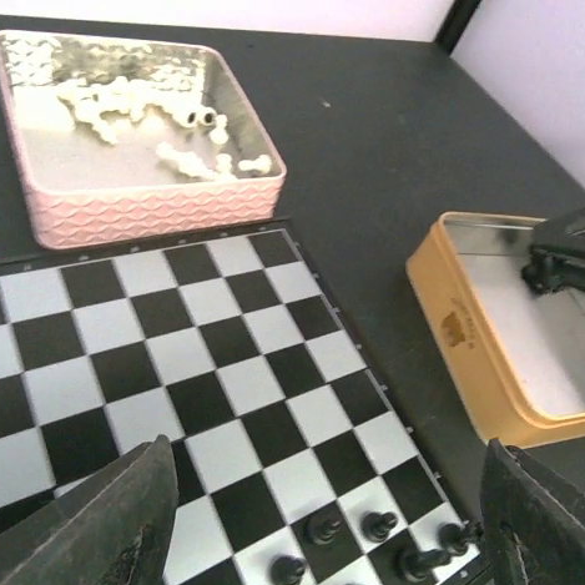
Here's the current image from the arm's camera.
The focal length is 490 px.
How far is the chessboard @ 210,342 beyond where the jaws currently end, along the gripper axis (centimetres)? 18.6 centimetres
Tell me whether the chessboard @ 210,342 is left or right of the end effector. left
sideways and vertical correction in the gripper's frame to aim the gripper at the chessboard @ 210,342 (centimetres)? left: 7.5 centimetres and down: 8.0 centimetres
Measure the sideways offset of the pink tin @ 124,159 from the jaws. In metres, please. left: 0.166 metres
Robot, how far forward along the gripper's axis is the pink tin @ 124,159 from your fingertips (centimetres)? 32.0 centimetres
